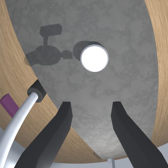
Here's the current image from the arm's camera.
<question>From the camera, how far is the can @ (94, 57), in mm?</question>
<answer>241mm</answer>
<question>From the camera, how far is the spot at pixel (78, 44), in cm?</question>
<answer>33.2cm</answer>
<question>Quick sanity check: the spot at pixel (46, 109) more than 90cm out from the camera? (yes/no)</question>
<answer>yes</answer>
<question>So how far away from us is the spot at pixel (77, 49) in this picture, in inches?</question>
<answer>13.4in</answer>
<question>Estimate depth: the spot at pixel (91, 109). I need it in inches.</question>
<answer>18.7in</answer>
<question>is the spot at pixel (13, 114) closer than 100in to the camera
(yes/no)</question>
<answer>yes</answer>
